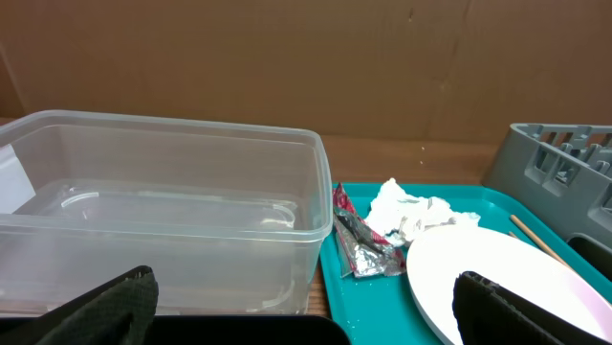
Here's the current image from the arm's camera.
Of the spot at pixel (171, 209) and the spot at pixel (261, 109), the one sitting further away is the spot at pixel (261, 109).
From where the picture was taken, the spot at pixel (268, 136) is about 35.8 centimeters away.
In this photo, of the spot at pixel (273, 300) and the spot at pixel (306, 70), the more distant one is the spot at pixel (306, 70).
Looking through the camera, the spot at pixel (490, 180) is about 50.5 centimeters away.
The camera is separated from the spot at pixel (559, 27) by 56.2 centimeters.
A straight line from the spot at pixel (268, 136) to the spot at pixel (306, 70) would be 25.4 centimeters long.
